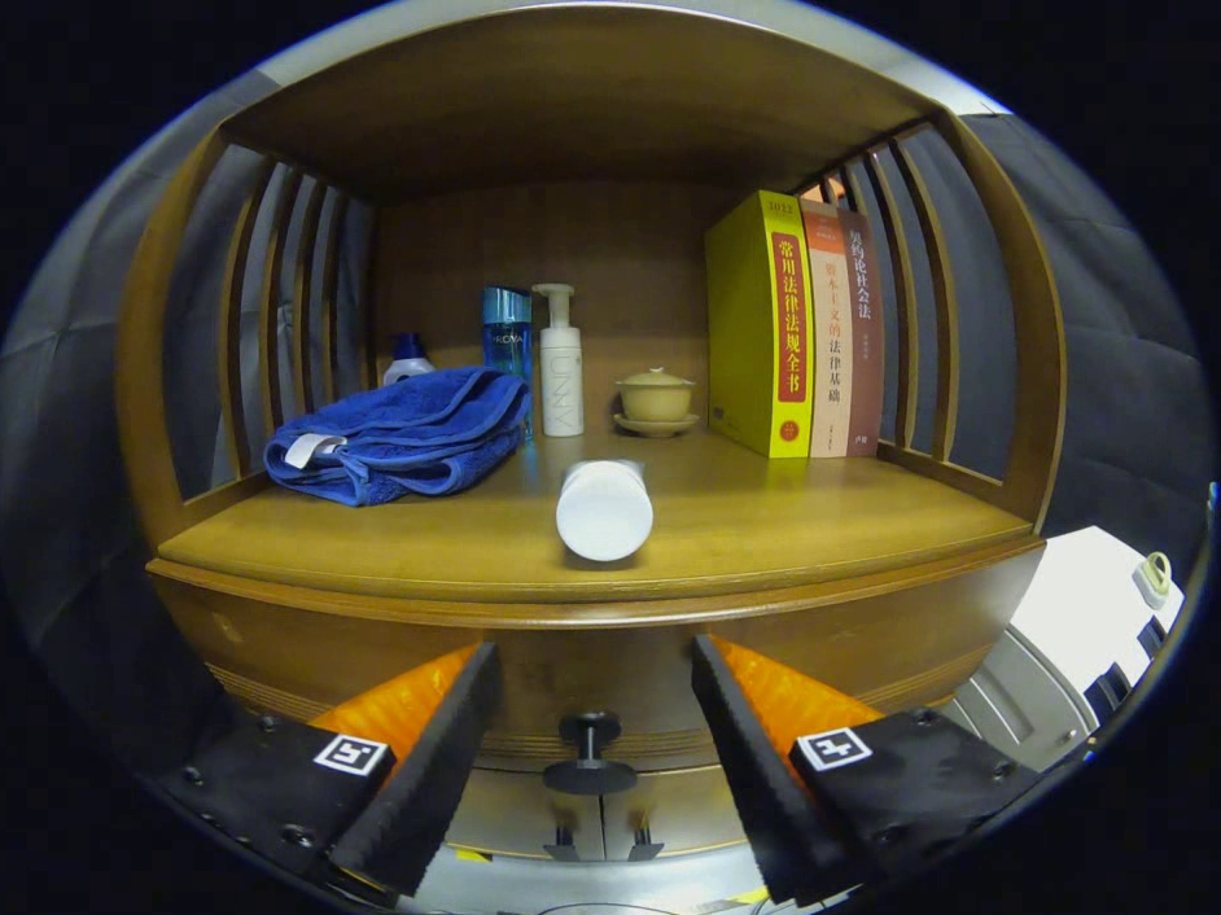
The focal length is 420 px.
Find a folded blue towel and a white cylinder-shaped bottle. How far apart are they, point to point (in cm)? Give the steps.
Folded blue towel: pixel (398, 433), depth ≈ 24.5 cm
White cylinder-shaped bottle: pixel (603, 509), depth ≈ 16.1 cm
Offset across the image ≈ 13.6 cm
Depth offset = 24.5 - 16.1 = 8.4 cm
Total distance = √(offset across the image² + depth offset²) = √(13.6² + 8.4²) = 16.0 cm
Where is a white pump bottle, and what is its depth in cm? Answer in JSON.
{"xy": [560, 363], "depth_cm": 42.8}
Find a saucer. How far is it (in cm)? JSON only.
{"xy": [657, 427], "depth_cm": 41.8}
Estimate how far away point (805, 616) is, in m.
0.141
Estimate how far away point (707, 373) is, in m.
0.475
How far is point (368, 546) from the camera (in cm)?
18.2
